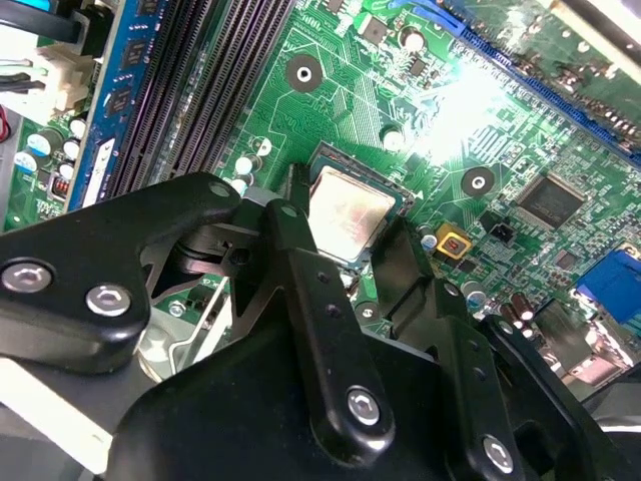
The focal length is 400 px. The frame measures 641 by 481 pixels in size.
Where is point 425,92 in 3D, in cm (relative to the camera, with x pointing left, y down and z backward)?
(-3.6, -4.9, -13.4)

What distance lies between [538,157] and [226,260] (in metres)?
0.12

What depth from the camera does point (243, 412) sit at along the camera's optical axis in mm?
59

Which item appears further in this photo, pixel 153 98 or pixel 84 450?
pixel 153 98

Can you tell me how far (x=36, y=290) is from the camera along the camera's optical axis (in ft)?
0.20

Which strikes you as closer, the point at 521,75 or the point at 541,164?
the point at 521,75

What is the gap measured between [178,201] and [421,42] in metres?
0.09

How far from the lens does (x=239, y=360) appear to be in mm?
67

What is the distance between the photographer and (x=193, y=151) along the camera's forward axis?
0.467 ft

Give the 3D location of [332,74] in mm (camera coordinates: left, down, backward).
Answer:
(-4, -54, -131)

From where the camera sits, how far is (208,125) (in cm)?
13.9

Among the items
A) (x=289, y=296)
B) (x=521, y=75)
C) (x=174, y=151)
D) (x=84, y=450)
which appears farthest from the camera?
(x=174, y=151)

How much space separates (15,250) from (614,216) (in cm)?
18.9

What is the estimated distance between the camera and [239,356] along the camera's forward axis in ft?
0.22

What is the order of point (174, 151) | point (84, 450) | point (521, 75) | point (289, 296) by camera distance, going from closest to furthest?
point (84, 450) < point (289, 296) < point (521, 75) < point (174, 151)

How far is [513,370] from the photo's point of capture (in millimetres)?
109

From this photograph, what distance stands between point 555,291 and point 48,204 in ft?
0.71

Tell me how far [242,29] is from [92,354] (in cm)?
10.4

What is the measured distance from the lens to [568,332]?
6.36 inches

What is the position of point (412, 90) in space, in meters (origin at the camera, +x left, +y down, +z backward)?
(-0.031, -0.049, -0.133)

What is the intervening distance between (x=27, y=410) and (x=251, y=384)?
35 mm

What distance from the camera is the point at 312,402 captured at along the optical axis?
64 mm
